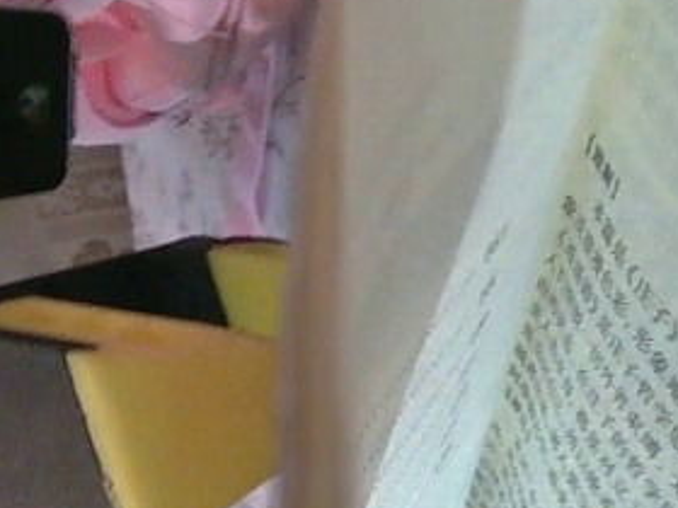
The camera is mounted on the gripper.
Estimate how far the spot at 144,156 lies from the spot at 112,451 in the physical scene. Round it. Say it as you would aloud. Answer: Forty-three centimetres
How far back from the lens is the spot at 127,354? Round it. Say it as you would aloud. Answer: Fourteen centimetres
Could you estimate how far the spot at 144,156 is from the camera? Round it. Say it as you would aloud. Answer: Fifty-five centimetres
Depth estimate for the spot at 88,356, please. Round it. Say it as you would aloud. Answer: Fourteen centimetres
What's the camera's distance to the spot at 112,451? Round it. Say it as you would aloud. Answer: Fourteen centimetres
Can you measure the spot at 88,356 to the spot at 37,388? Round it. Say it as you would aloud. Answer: One centimetre
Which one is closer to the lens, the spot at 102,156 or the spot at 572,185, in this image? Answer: The spot at 572,185
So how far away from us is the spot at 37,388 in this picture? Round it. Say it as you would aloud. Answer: Fourteen centimetres
